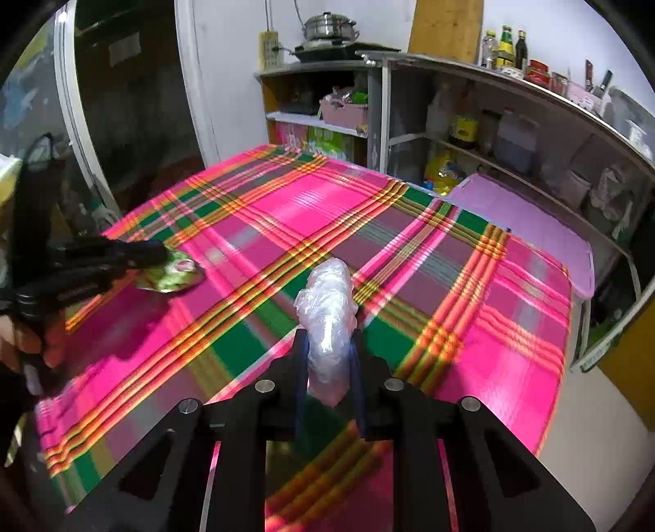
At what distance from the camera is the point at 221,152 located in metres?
1.121

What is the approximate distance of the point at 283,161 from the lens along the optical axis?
401 mm

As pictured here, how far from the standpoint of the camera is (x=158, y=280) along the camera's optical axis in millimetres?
193

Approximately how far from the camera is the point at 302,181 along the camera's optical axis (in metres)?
0.342

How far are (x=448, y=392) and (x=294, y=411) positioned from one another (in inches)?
4.75

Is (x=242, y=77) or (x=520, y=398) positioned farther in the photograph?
(x=242, y=77)

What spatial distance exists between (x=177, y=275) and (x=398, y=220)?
0.769ft

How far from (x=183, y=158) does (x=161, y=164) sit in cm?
31.9

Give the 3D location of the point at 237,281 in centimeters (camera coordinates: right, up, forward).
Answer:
(-8.1, -0.6, 22.0)

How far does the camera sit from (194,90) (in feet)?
2.786

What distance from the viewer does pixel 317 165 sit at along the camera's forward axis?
376mm

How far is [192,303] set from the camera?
8.05 inches

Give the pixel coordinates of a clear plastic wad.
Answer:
[328, 311]

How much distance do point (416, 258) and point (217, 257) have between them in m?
0.197

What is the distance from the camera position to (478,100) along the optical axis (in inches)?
25.32

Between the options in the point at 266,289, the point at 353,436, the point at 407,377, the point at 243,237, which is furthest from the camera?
the point at 243,237

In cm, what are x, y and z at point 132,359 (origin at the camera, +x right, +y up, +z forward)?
(-17.0, -7.3, 16.3)

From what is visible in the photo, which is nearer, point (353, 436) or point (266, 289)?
point (353, 436)
